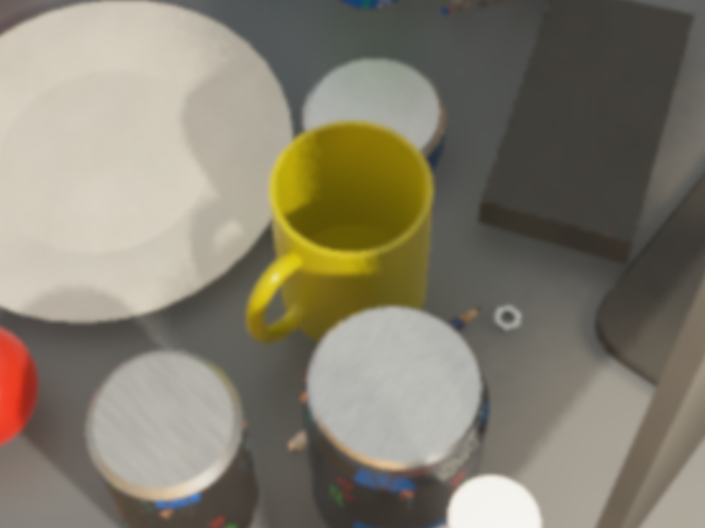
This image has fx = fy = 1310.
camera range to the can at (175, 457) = 0.60 m.
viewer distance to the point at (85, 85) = 0.84 m.
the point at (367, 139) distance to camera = 0.70 m.
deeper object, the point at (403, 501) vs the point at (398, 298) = The point at (398, 298).
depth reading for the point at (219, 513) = 0.64 m.
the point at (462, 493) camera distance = 0.47 m.
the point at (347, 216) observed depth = 0.78 m.
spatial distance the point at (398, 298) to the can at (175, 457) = 0.17 m.
